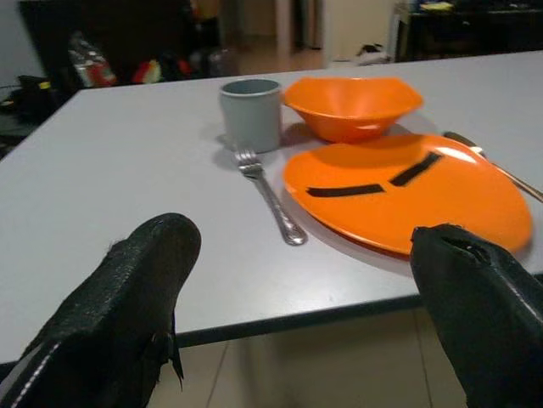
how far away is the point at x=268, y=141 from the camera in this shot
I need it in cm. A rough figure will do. Approx. 46 cm.
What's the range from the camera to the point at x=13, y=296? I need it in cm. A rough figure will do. Approx. 28 cm.
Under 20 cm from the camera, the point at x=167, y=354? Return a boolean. True
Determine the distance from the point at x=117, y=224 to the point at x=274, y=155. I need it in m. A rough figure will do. Approx. 0.21 m.
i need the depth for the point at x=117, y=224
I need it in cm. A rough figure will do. Approx. 35 cm.
